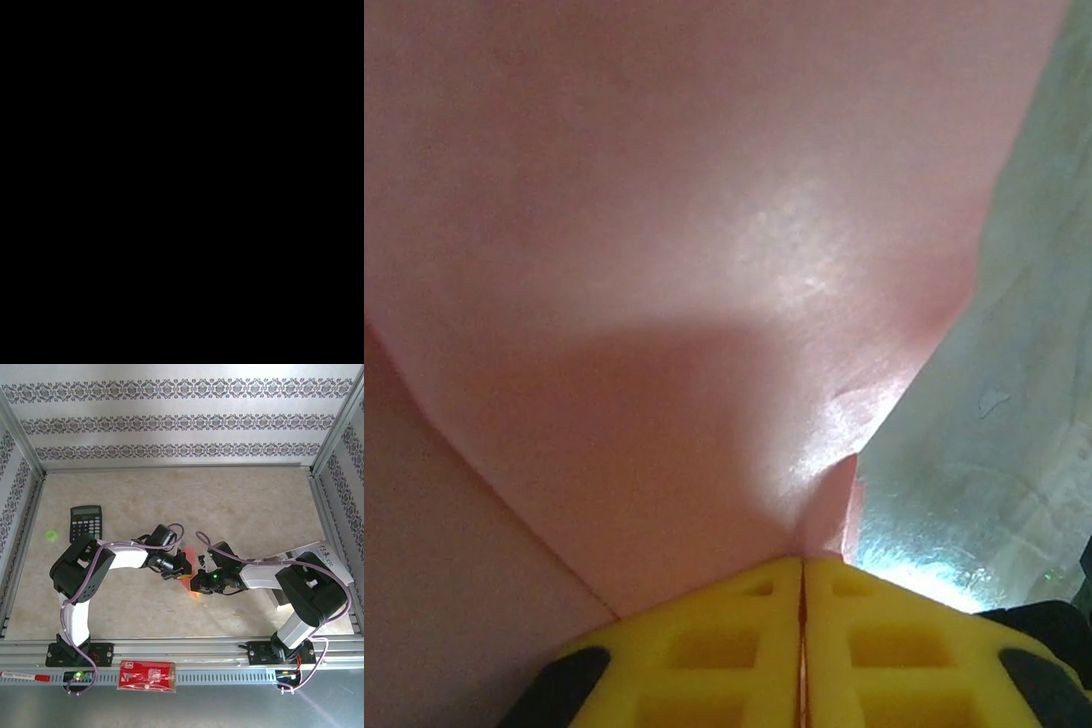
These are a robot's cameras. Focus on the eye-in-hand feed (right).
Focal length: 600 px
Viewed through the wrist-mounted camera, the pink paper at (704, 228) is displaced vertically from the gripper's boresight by 5.9 cm up.
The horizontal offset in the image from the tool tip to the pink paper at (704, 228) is 1.0 cm left.
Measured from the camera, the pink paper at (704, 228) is 5.7 cm away.
